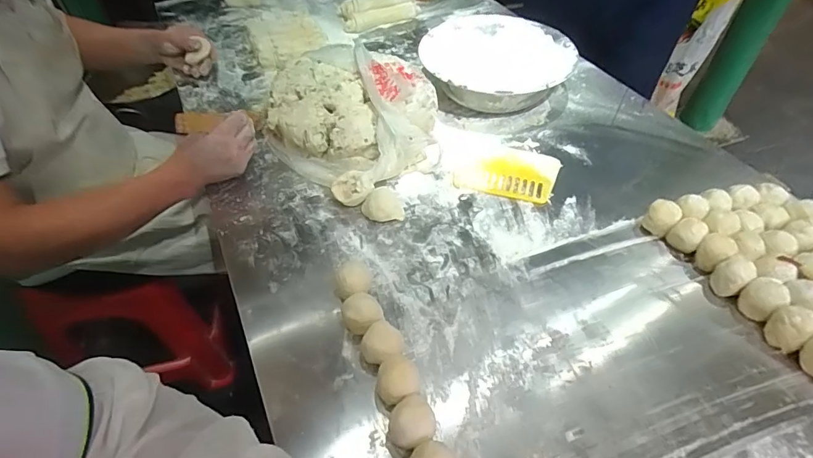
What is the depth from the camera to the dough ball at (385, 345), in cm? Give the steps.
Edge pixels: (361, 353), (401, 334)
True size parallel to the image plane ≈ 5.0 cm
Size in the image = √((401 − 361)² + (353 − 334)²) = 44 px
Focal length ≈ 440 px
Depth = focal length × true size / size in the image = 440 × 5.0 / 44 = 50.0 cm
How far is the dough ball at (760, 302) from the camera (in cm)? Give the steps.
Edge pixels: (741, 313), (783, 283)
True size parallel to the image plane ≈ 6.1 cm
Size in the image = √((783 − 741)² + (313 − 283)²) = 52 px
Depth = focal length × true size / size in the image = 440 × 6.1 / 52 = 51.6 cm
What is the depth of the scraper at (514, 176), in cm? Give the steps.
Edge pixels: (457, 164), (555, 184)
True size parallel to the image plane ≈ 16.2 cm
Size in the image = √((555 − 457)² + (184 − 164)²) = 100 px
Depth = focal length × true size / size in the image = 440 × 16.2 / 100 = 71.3 cm
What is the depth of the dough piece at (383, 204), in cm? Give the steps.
Edge pixels: (361, 205), (403, 205)
True size parallel to the image plane ≈ 6.3 cm
Size in the image = 403 − 361 = 42 px
Depth = focal length × true size / size in the image = 440 × 6.3 / 42 = 66.0 cm
